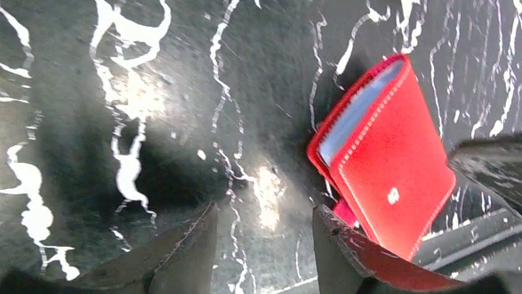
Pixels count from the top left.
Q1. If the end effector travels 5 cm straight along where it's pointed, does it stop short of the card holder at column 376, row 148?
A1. no

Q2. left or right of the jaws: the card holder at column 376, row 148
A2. right

